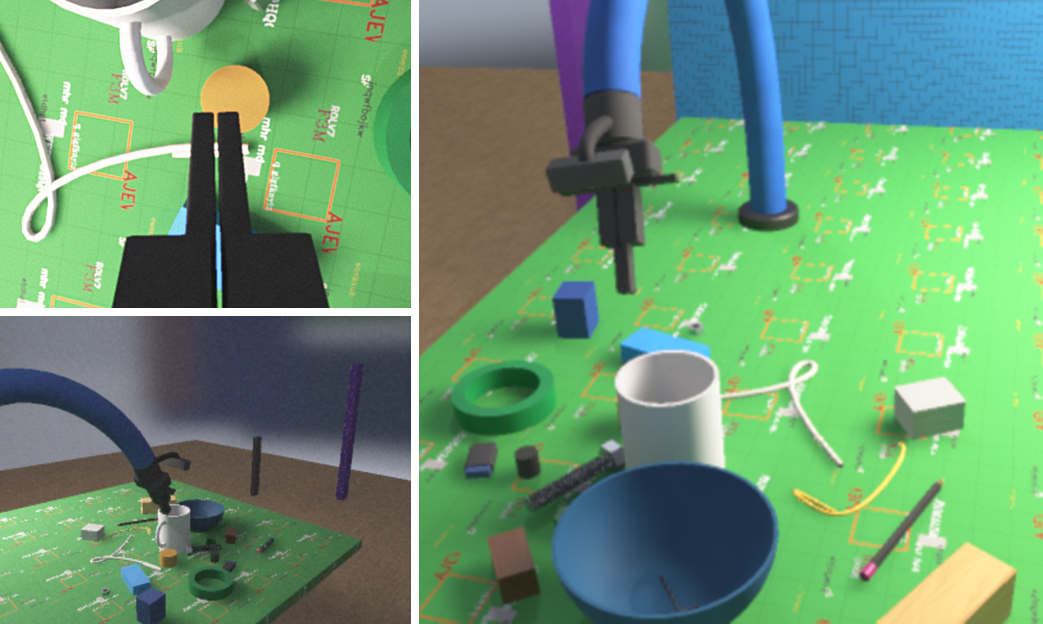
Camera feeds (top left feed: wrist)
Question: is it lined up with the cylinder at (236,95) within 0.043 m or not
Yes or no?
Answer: No

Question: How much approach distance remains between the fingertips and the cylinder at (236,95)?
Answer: The cylinder at (236,95) is 97 mm ahead.

